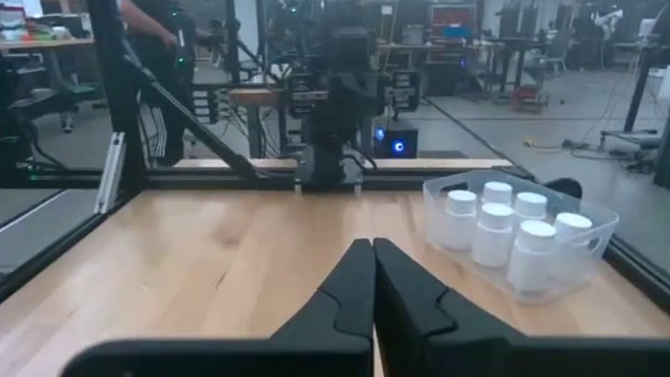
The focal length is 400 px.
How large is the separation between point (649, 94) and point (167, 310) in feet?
16.169

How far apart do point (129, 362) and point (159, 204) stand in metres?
0.706

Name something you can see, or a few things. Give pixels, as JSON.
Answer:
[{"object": "clear plastic basket", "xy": [602, 237]}]

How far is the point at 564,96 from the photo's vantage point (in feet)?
15.010

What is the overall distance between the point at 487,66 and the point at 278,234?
469.0 centimetres

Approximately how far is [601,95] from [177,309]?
201.86 inches

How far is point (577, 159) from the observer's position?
378.5 centimetres

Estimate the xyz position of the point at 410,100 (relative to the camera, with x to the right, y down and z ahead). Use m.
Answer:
(0.111, -0.129, 0.593)

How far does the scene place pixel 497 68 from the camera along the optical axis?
463.2 cm

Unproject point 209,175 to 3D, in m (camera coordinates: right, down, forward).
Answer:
(-0.241, -0.025, 0.767)

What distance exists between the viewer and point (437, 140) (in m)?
3.782

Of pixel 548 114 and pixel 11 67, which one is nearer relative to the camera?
pixel 11 67

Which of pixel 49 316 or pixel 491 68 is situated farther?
pixel 491 68

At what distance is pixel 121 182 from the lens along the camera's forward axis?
725mm

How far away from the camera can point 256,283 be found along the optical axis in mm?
464

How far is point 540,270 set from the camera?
1.381 feet

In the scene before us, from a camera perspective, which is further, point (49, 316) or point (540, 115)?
point (540, 115)

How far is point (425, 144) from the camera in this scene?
365.0 centimetres
